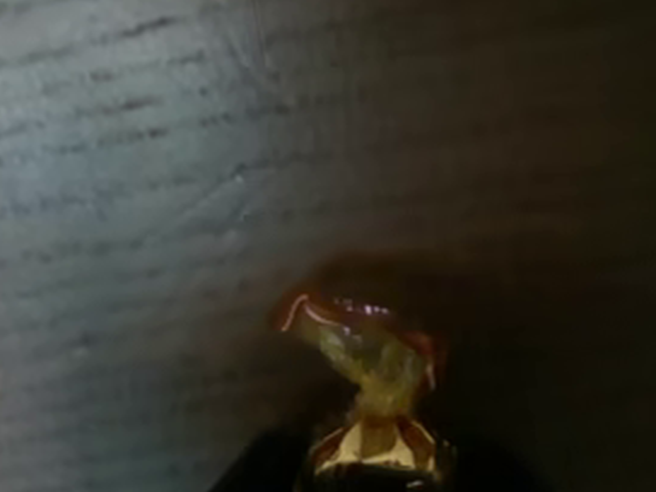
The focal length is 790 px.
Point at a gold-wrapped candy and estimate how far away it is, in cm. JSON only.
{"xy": [375, 488], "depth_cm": 8.6}
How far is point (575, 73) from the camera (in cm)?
9.3
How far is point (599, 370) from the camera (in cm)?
10.1
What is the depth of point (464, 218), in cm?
9.6
